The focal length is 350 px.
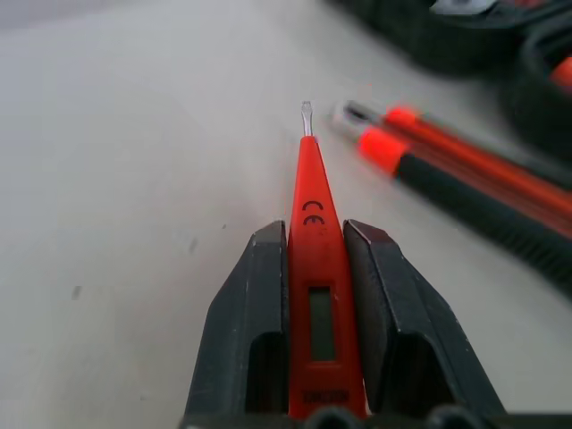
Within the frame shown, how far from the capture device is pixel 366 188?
0.14 m

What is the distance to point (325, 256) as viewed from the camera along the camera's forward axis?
0.08 metres

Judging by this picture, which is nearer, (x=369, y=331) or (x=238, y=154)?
(x=369, y=331)

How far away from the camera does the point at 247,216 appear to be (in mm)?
124

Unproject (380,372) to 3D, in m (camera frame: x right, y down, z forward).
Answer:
(0.017, 0.028, 0.063)

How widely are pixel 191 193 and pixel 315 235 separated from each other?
60 millimetres

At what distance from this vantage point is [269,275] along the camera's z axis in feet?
0.23

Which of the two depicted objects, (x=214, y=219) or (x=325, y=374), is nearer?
(x=325, y=374)

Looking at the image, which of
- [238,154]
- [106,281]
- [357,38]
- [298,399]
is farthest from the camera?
[357,38]

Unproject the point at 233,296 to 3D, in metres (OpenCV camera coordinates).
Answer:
(-0.010, 0.015, 0.068)

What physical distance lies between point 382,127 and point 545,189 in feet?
0.20

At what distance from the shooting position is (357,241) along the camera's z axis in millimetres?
84

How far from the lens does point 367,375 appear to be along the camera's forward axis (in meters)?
0.07

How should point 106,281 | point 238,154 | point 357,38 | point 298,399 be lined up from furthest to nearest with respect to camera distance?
point 357,38 > point 238,154 > point 106,281 > point 298,399

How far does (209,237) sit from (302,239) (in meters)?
0.04

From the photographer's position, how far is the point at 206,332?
6.2 centimetres

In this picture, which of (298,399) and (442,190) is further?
(442,190)

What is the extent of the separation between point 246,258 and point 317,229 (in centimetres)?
2.2

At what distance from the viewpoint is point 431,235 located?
0.12 meters

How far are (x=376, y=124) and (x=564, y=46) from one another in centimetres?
9.0

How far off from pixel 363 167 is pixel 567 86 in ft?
0.28

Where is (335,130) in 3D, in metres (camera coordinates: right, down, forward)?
(0.021, -0.037, 0.149)

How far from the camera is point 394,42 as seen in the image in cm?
17.3
